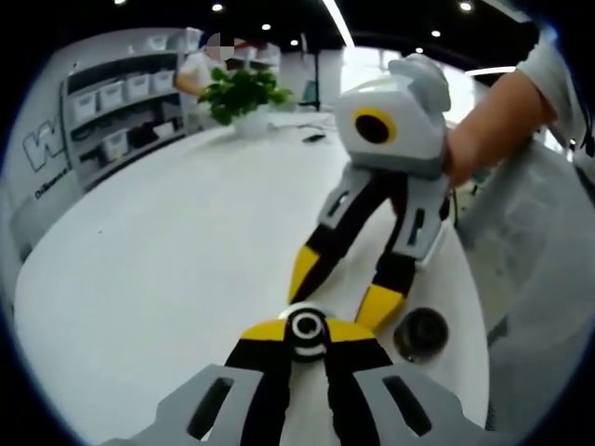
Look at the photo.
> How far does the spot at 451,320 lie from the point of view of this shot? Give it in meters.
approximately 0.126 meters
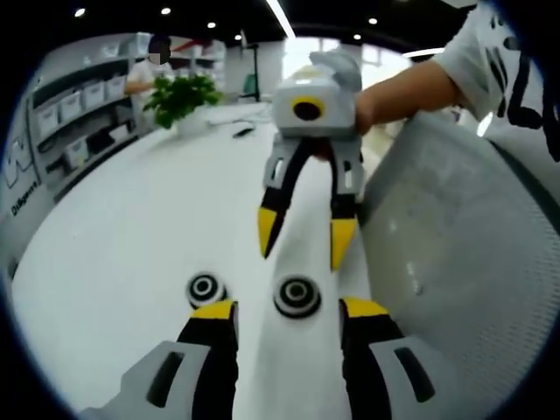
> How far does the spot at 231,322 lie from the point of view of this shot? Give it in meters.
approximately 0.082 meters
